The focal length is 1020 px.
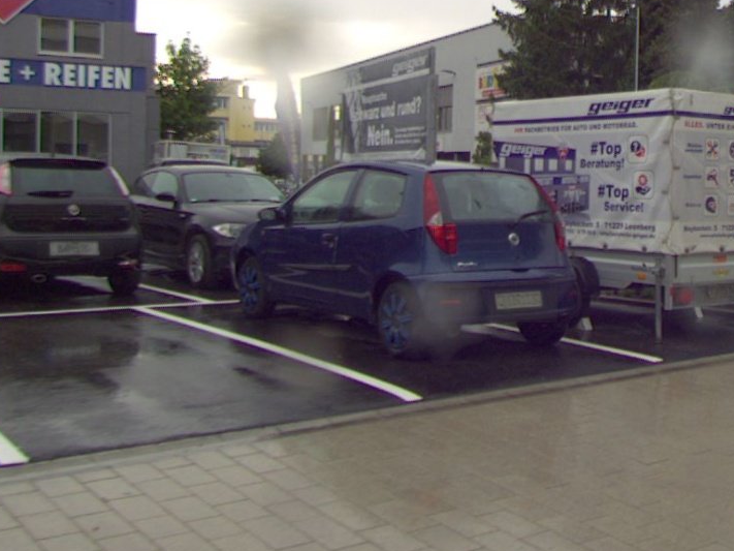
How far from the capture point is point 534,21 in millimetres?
40907

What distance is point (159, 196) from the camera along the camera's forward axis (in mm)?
13156

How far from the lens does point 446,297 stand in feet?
24.5

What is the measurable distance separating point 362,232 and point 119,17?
38927 mm

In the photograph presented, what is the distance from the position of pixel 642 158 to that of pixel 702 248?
0.93 metres

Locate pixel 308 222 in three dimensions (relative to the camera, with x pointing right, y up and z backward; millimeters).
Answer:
(-476, 438, -8928)

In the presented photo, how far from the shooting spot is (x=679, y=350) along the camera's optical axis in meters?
8.08

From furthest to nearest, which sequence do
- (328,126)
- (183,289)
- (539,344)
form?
(328,126) → (183,289) → (539,344)

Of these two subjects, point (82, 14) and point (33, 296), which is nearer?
point (33, 296)

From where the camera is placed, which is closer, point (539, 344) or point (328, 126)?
point (539, 344)

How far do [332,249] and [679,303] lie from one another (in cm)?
300

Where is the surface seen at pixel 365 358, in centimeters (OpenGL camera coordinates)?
(1, -58, -767)

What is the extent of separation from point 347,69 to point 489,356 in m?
8.82

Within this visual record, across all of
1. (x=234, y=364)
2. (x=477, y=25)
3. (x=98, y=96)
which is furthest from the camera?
(x=477, y=25)

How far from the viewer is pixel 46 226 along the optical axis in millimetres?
10762

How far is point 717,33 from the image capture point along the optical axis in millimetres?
34059

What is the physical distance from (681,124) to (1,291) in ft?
23.2

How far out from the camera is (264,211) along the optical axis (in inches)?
364

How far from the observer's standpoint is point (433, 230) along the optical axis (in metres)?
7.58

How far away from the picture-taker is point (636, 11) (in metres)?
35.6

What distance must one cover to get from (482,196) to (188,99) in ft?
184

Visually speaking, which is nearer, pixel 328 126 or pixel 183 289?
pixel 183 289

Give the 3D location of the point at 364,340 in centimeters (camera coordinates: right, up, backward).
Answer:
(1, -50, -842)
